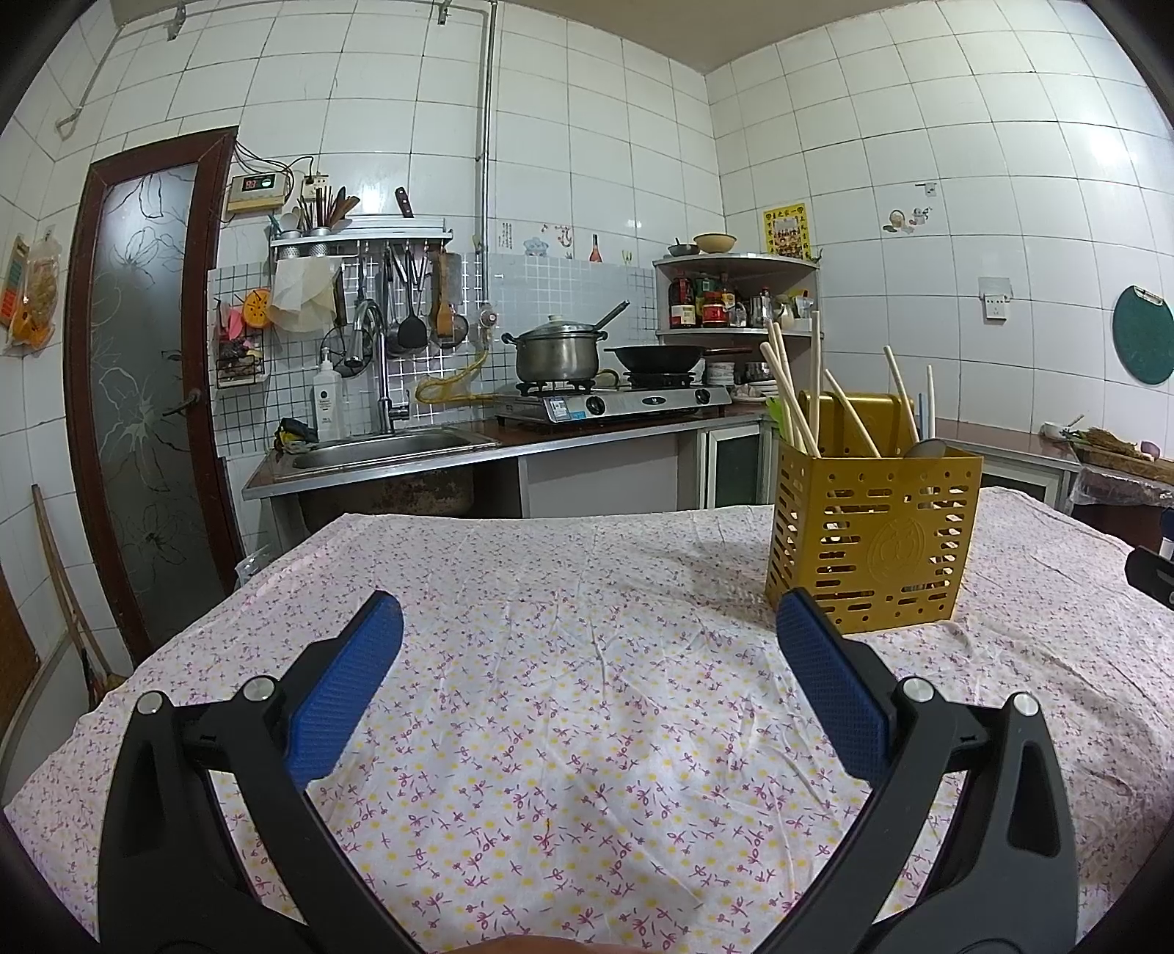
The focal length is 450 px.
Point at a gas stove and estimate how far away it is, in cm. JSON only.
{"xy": [552, 405], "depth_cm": 111.6}
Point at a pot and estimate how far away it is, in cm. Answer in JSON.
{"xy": [556, 349], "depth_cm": 123.5}
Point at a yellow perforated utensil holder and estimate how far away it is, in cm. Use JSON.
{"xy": [874, 538], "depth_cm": 25.2}
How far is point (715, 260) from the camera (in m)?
1.712
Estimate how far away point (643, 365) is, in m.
1.483
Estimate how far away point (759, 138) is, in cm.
172.7
